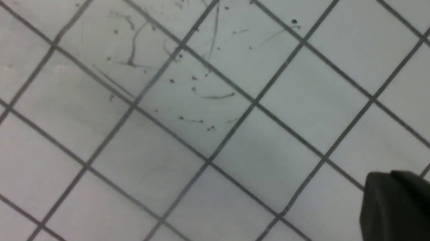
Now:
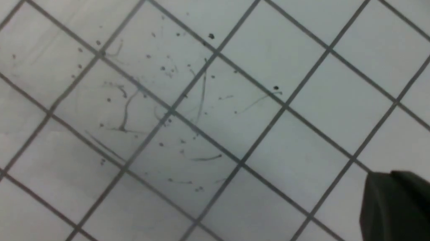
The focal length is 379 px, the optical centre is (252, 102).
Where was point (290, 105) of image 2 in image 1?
[309, 40]
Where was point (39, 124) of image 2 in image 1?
[43, 56]
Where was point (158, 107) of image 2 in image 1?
[167, 41]
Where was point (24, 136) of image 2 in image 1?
[28, 69]
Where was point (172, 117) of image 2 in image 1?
[183, 51]
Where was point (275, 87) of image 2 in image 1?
[293, 21]
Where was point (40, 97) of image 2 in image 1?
[43, 28]
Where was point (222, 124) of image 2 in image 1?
[235, 60]
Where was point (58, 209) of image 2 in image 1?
[67, 145]
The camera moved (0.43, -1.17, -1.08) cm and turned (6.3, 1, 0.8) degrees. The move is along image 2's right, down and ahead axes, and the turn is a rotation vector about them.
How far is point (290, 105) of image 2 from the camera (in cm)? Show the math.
In image 1: (309, 40)
Lens distortion: small
Corrected for the turn = (309, 40) rotated by (-6.3, -1, -0.8) degrees = (301, 82)
Disparity in y = 82 - 105 = -23 px
Pixels from centre = 82 - 102 = -20 px
Depth = (focal length · move down - pixels from centre · move ahead) / disparity = (379 · (-1.17) - (-20) · (-1.08)) / (-23) = (-443.43 - 21.6) / (-23) = -465.03 / (-23) = 20.2 cm
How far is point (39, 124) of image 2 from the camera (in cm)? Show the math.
In image 1: (43, 56)
Lens distortion: small
Corrected for the turn = (43, 56) rotated by (-6.3, -1, -0.8) degrees = (35, 101)
Disparity in y = 101 - 124 = -23 px
Pixels from centre = 101 - 102 = -1 px
Depth = (focal length · move down - pixels from centre · move ahead) / disparity = (379 · (-1.17) - (-1) · (-1.08)) / (-23) = (-443.43 - 1.08) / (-23) = -444.51 / (-23) = 19.3 cm
